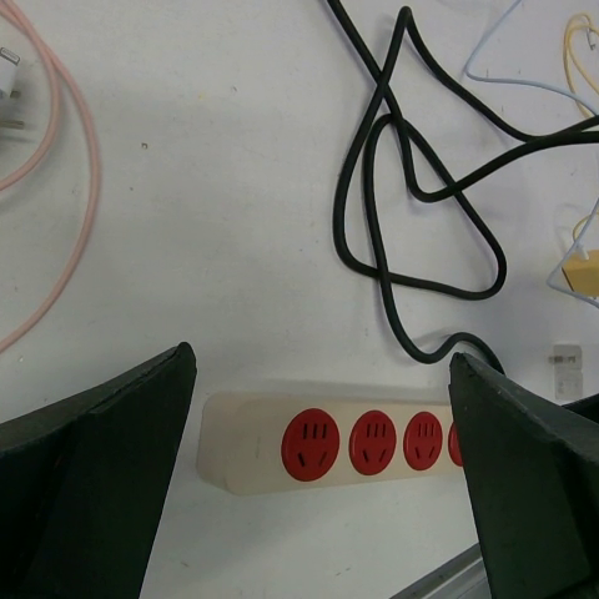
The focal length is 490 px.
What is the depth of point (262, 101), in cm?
28.0
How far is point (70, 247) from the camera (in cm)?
21.1
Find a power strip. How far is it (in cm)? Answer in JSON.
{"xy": [265, 443], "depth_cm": 23.7}
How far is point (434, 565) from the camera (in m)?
0.359
